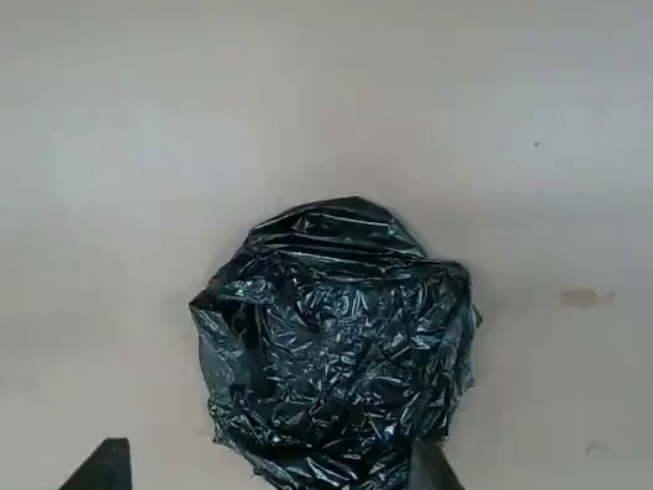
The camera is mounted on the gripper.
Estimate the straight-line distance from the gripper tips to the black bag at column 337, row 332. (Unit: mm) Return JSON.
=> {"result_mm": 435}
